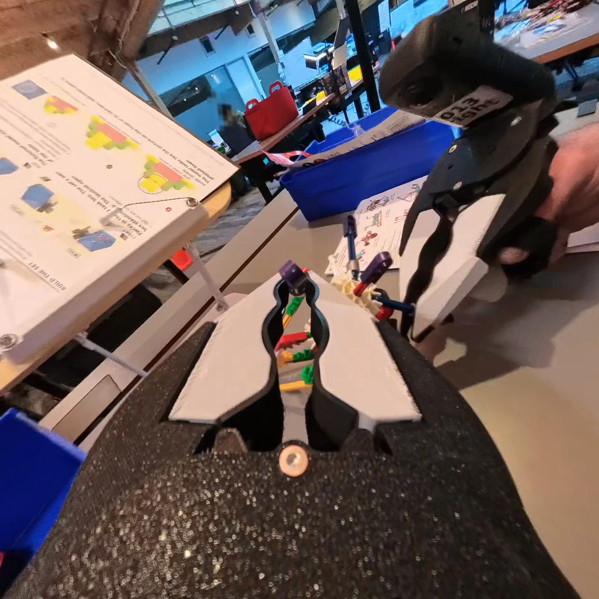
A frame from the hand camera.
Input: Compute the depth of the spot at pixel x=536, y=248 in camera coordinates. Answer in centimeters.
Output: 14.9 centimeters
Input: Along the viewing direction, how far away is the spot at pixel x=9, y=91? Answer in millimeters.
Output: 297 millimeters
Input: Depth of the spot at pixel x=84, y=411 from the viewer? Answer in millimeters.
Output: 413 millimeters
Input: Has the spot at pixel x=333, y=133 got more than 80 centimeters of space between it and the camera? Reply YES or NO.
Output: NO
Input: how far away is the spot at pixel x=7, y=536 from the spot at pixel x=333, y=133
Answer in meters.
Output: 0.809 meters
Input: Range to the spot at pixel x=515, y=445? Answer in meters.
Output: 0.160 meters
